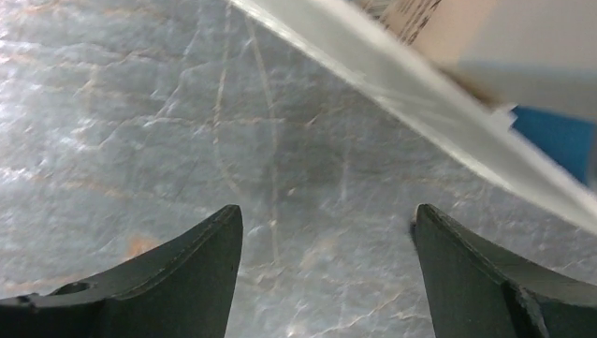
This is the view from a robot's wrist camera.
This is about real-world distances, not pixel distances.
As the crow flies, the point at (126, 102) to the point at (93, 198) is 0.041 metres.
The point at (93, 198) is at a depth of 0.166 metres.
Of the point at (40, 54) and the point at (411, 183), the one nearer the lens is the point at (40, 54).
